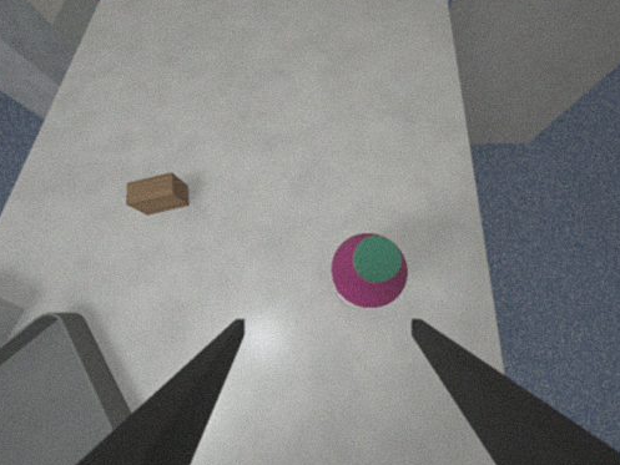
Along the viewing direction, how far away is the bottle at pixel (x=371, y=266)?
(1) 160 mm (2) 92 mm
1
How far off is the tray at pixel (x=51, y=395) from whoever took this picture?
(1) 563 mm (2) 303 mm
2
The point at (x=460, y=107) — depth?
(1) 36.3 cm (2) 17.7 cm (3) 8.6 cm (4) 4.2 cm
1
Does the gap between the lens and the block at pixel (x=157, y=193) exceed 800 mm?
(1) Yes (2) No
2
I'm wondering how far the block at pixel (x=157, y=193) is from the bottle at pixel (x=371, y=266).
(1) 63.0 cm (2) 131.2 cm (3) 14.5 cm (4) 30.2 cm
4
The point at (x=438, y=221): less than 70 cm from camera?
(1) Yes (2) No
1
